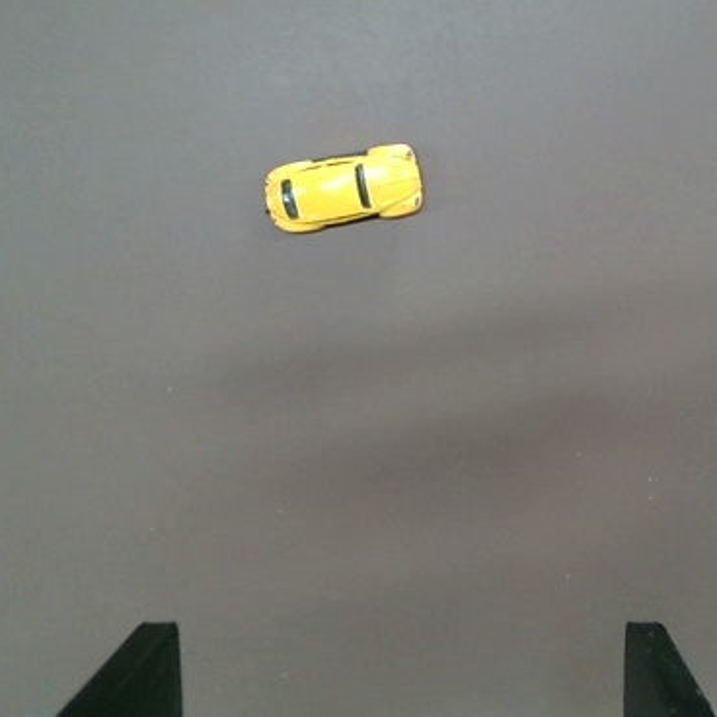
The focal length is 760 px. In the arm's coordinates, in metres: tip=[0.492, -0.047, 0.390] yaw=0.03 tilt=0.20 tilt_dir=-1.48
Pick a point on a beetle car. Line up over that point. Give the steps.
Beetle car: at (375, 184)
Where the gripper would land: (429, 279)
Error right in the image ≈ -0.033 m
Error up in the image ≈ 0.071 m
Image right, in the arm's axes = (cos(yaw), sin(yaw)) = (cos(0.03), sin(0.03)) = (1.000, 0.030)
Image up, in the arm's axes = (-sin(yaw), cos(yaw)) = (-0.030, 1.000)
Move = error right · image right + error up · image up = -0.033 · (1.000, 0.030) + 0.071 · (-0.030, 1.000) = (-0.035, 0.070) m
Goal = tip + move = (0.492, -0.047) + (-0.035, 0.070) = (0.457, 0.023) m
Distance to move = √((-0.035)² + 0.070²) = 0.078 m
Lined up to begin with (within 0.02 m)? 0.078 ≥ 0.02, so no
